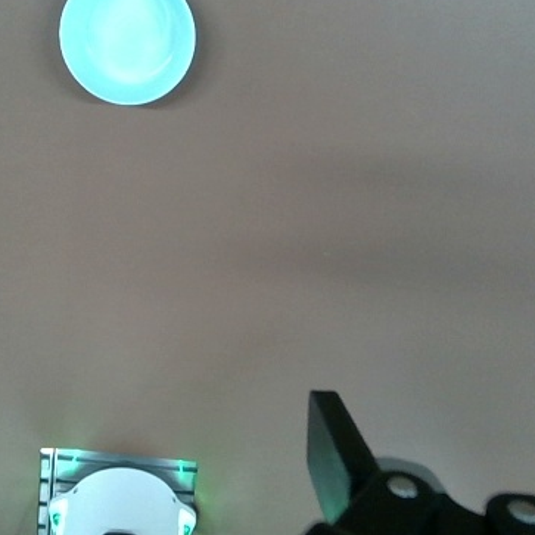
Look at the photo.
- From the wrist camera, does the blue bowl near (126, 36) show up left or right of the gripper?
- Pretty sure it's left.
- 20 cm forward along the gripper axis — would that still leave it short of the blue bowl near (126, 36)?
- Yes
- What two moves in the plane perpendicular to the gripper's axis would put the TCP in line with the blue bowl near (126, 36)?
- The gripper should go 4.0 cm left and 16.6 cm up.
